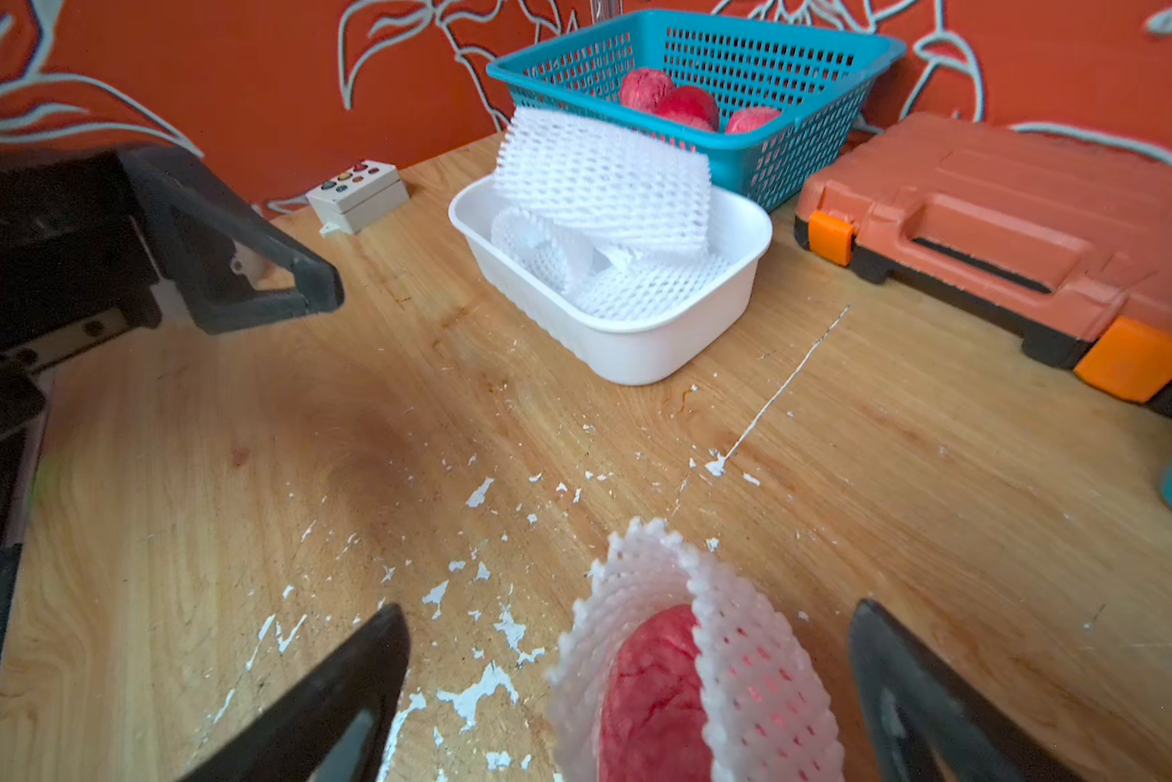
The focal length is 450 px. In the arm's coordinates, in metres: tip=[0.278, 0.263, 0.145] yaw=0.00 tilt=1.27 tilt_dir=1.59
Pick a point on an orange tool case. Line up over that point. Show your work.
Orange tool case: at (1085, 242)
Spot straight below the gripper: (653, 744)
Error right in the picture ≈ 0.278 m
Error up in the picture ≈ 0.219 m
Picture right, in the arm's axes = (cos(yaw), sin(yaw)) = (cos(0.00), sin(0.00)) = (1.000, 0.000)
Picture up, in the arm's axes = (-sin(yaw), cos(yaw)) = (0.000, 1.000)
Move = error right × picture right + error up × picture up = 0.278 × (1.000, 0.000) + 0.219 × (0.000, 1.000) = (0.278, 0.219) m
Target = tip + move = (0.278, 0.263) + (0.278, 0.219) = (0.556, 0.482) m
Distance to move = √(0.278² + 0.219²) = 0.354 m
Lined up to begin with (within 0.02 m)? 0.354 ≥ 0.02, so no
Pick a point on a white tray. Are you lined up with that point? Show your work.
White tray: at (633, 352)
Spot straight below the gripper: (653, 744)
Error right in the picture ≈ -0.005 m
Error up in the picture ≈ 0.174 m
Picture right, in the arm's axes = (cos(yaw), sin(yaw)) = (cos(0.00), sin(0.00)) = (1.000, 0.000)
Picture up, in the arm's axes = (-sin(yaw), cos(yaw)) = (0.000, 1.000)
Move = error right × picture right + error up × picture up = -0.005 × (1.000, 0.000) + 0.174 × (0.000, 1.000) = (-0.005, 0.174) m
Target = tip + move = (0.278, 0.263) + (-0.005, 0.174) = (0.273, 0.437) m
Distance to move = √((-0.005)² + 0.174²) = 0.174 m
Lined up (within 0.02 m)? 0.174 ≥ 0.02, so no
